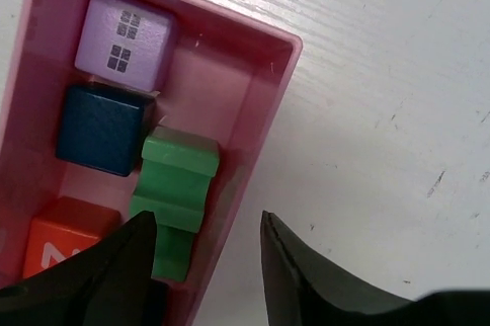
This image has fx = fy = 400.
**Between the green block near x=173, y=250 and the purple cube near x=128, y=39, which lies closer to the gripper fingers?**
The green block

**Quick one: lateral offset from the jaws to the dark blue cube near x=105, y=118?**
Left 4 centimeters

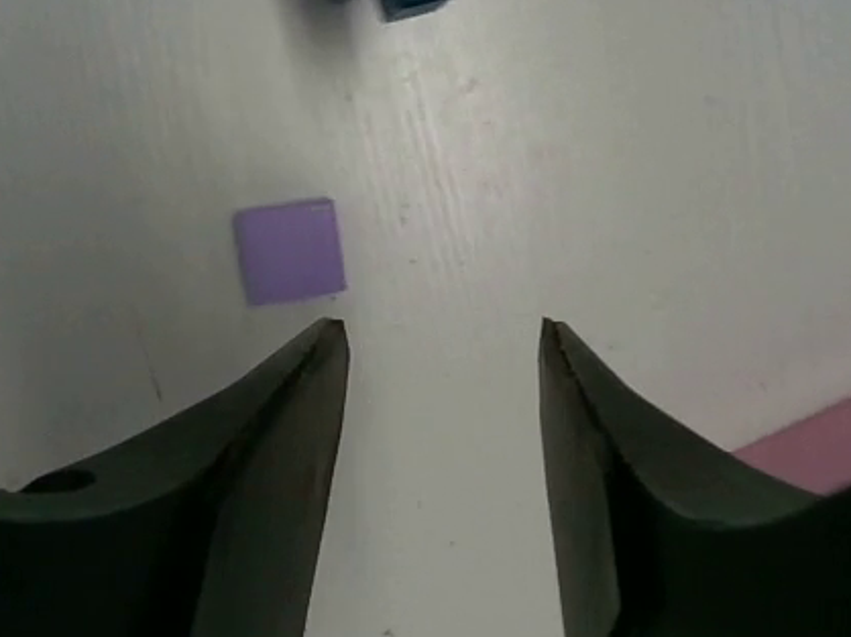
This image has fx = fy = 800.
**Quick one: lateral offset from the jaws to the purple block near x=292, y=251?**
Left 5 centimeters

